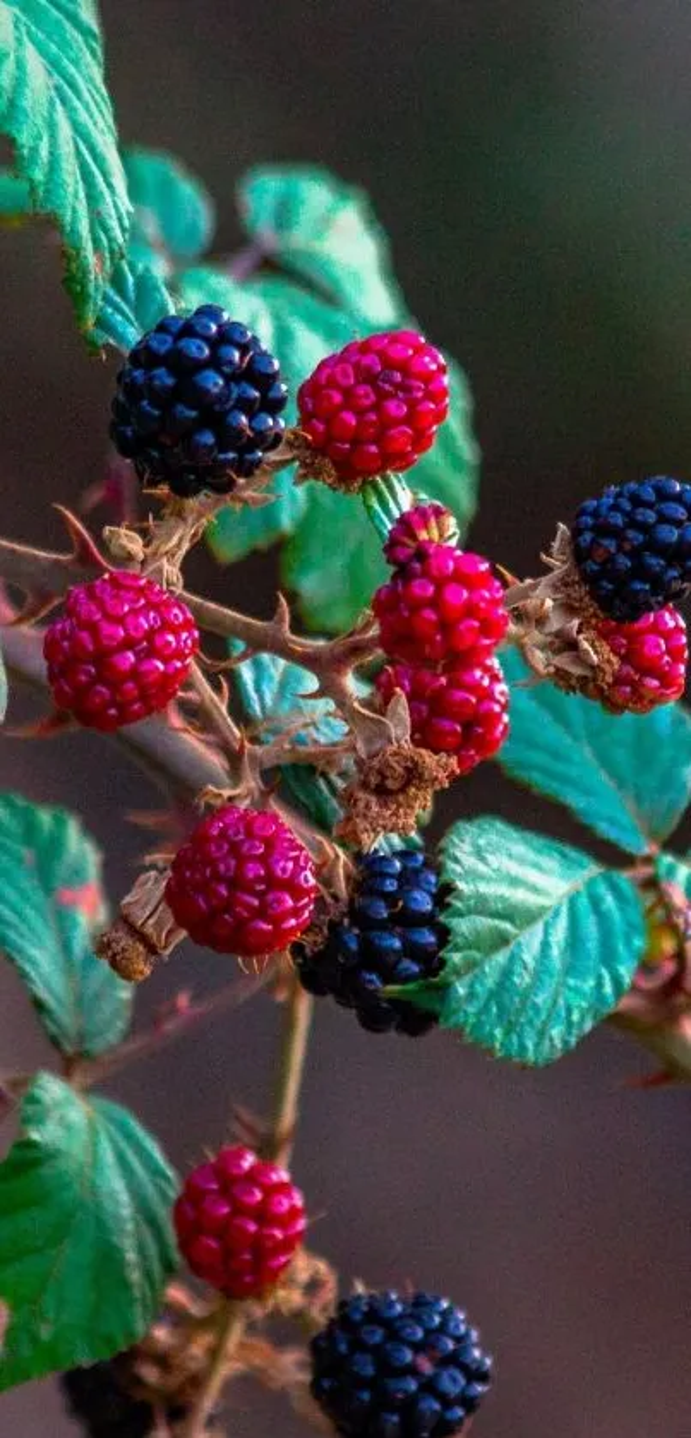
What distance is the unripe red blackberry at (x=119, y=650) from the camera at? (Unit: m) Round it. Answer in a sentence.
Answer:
The unripe red blackberry at (x=119, y=650) lies at roughly 0.26 m from the camera.
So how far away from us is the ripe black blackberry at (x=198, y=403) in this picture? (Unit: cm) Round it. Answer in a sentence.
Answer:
Along the camera's viewing axis, the ripe black blackberry at (x=198, y=403) is 27 cm out.
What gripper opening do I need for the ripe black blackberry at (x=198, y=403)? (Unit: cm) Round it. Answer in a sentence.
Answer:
In reality, the ripe black blackberry at (x=198, y=403) is 2 cm wide.
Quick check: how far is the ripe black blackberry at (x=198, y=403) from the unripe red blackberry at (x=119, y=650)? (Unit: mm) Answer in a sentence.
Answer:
Taking depth into account, the ripe black blackberry at (x=198, y=403) and the unripe red blackberry at (x=119, y=650) are 28 mm apart.
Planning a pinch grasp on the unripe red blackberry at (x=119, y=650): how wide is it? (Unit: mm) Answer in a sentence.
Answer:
The unripe red blackberry at (x=119, y=650) is roughly 16 mm across.
